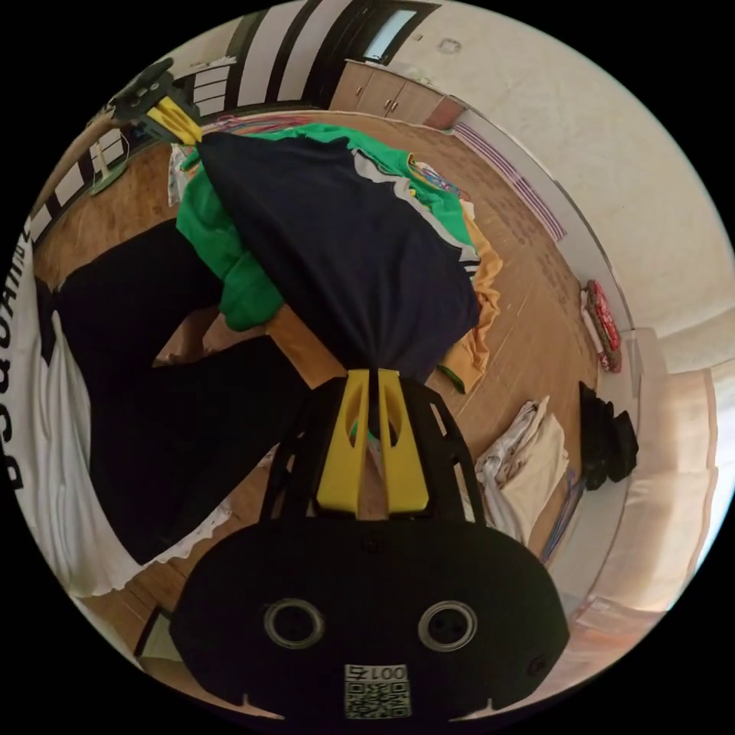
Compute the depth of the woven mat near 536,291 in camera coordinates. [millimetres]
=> Around 650 mm.
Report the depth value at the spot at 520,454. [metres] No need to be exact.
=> Roughly 0.36 m.
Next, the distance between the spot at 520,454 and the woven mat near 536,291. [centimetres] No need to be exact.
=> Roughly 66 cm.
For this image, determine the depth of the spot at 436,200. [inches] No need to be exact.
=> It's roughly 15 in from the lens.
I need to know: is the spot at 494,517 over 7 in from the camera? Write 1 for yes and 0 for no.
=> 1
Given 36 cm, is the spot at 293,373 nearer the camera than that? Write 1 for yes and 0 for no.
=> 1
